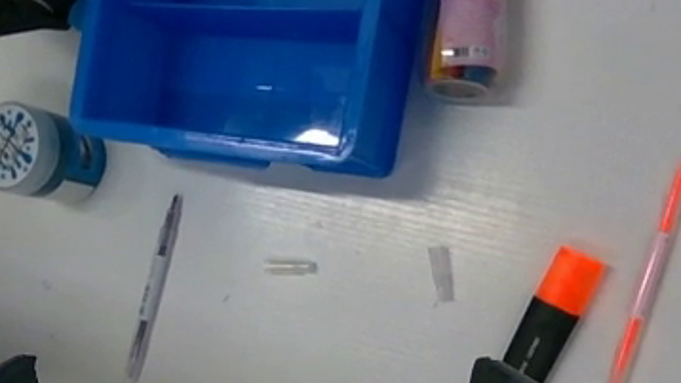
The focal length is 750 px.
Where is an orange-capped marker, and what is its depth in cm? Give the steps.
Location: (567, 288)
Edges: (531, 302), (575, 325)
Size in pixels = sqrt((575 - 531)^2 + (325 - 302)^2) = 50 px
True size ≈ 2.7 cm
Depth = focal length * true size / size in pixels = 750 * 2.7 / 50 = 40.5 cm
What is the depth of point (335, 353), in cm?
48.4
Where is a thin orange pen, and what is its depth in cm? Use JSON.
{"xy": [674, 208], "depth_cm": 39.9}
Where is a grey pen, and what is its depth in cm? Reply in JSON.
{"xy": [149, 307], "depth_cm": 54.8}
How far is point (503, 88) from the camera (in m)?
0.44
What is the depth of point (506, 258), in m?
0.44
